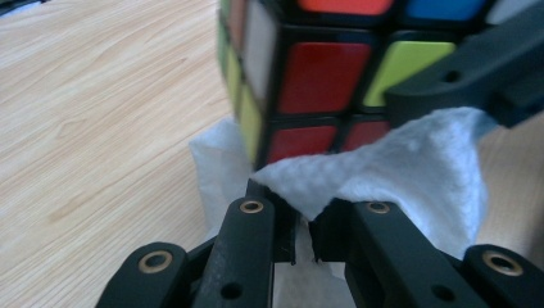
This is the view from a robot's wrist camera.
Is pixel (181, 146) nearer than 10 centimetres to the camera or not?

No.

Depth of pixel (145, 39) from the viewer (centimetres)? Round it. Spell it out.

Twenty-five centimetres.

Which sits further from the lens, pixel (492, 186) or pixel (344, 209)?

Pixel (492, 186).

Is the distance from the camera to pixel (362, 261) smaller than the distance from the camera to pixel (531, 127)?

Yes.

